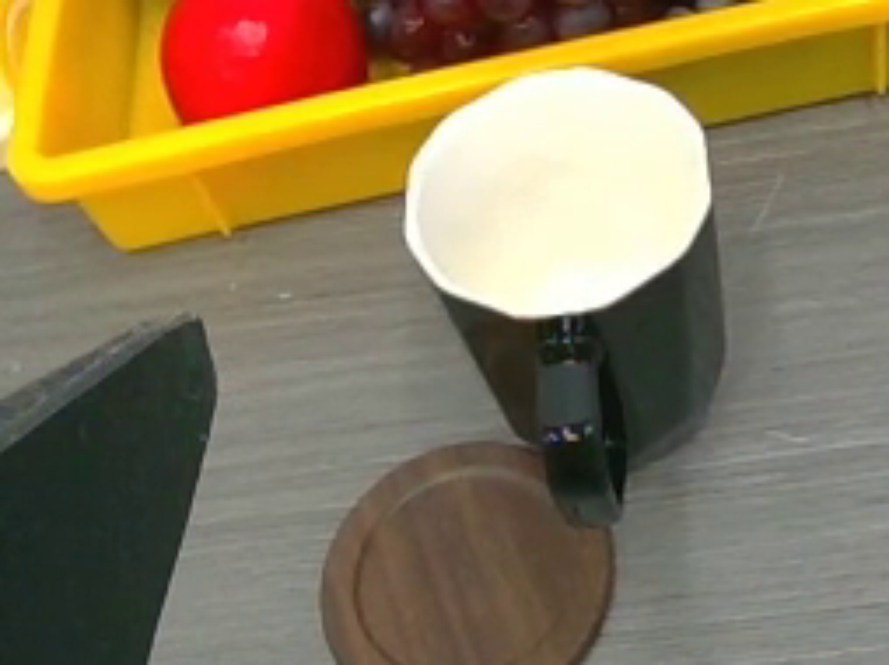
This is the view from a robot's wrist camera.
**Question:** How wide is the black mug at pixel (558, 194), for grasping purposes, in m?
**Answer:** Around 0.073m.

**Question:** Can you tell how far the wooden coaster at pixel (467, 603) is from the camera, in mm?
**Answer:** Around 407mm.

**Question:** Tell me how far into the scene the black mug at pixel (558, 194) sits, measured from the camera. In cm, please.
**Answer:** Around 38.2cm.

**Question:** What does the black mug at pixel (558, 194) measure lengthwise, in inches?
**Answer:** Around 4.5in.

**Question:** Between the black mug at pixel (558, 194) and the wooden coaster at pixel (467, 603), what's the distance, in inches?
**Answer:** Around 5.0in.

